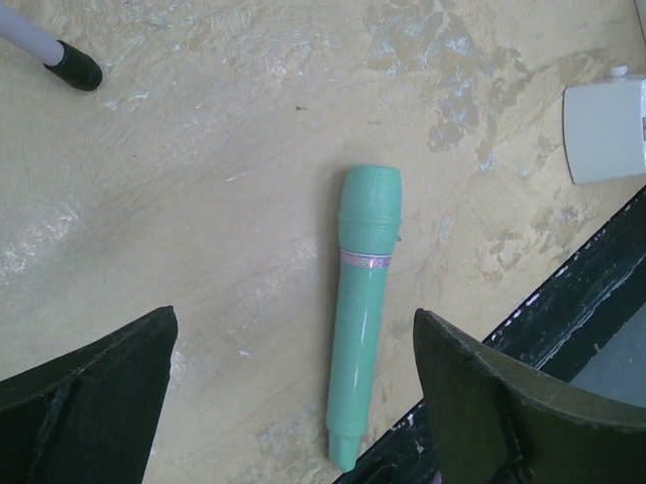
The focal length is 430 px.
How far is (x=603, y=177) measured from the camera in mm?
398

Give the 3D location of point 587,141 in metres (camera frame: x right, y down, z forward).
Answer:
(0.237, -0.090, 0.388)

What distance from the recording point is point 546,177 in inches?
16.26

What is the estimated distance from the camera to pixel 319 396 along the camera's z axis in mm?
341

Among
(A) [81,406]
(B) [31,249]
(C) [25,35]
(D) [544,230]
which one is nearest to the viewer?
(A) [81,406]

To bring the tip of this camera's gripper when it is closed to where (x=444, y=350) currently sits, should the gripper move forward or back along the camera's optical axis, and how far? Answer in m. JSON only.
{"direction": "back", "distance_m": 0.036}

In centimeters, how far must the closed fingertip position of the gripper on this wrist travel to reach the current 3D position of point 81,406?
7.4

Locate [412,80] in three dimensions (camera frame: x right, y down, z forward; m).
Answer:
(0.070, -0.127, 0.341)

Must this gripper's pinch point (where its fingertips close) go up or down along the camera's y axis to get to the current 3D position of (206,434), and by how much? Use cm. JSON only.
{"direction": "down", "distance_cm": 11.2}

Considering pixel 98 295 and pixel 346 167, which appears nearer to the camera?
pixel 98 295

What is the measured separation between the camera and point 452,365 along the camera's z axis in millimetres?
105

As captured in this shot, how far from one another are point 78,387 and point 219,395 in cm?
23.9

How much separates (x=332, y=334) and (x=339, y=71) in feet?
0.649

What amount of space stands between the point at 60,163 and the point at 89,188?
0.020m

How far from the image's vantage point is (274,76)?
29.7 centimetres

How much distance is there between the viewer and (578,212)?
437 millimetres

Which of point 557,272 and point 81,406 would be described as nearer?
point 81,406

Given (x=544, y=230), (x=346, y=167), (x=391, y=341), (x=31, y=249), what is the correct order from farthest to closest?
(x=544, y=230) > (x=391, y=341) > (x=346, y=167) > (x=31, y=249)

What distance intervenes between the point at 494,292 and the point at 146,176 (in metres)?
0.313

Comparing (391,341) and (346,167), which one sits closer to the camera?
(346,167)

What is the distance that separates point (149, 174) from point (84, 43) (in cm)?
8.2

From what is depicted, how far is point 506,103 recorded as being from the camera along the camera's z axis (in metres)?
0.382

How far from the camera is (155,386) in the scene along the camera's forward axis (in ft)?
0.414

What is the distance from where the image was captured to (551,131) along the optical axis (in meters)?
0.409

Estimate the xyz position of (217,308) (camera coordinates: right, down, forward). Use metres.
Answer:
(-0.073, 0.046, 0.300)

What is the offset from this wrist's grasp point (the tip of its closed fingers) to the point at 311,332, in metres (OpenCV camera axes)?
(0.001, 0.043, 0.183)

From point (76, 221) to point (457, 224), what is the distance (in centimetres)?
29.0
